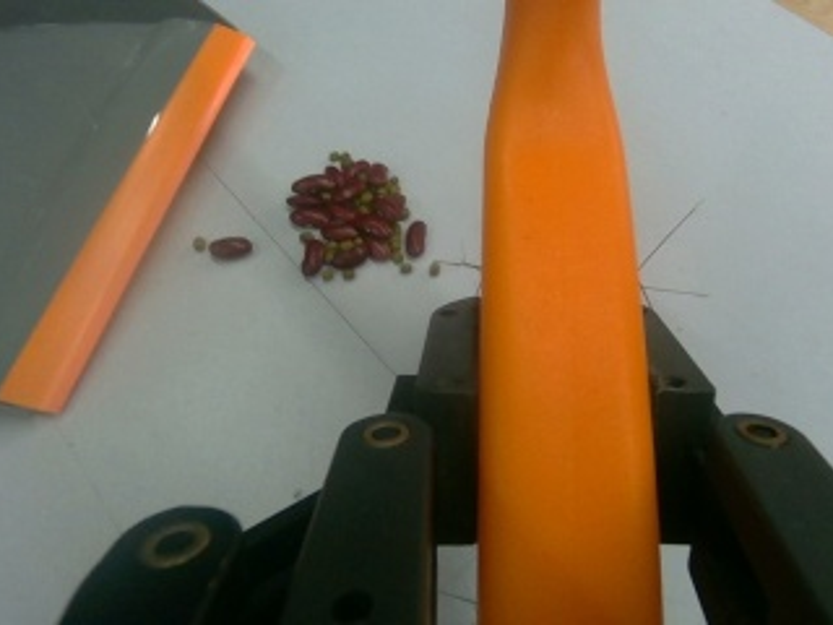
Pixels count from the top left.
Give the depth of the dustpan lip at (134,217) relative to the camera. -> 20.2 cm
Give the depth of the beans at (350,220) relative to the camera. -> 22.0 cm
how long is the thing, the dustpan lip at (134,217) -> 16.3 cm
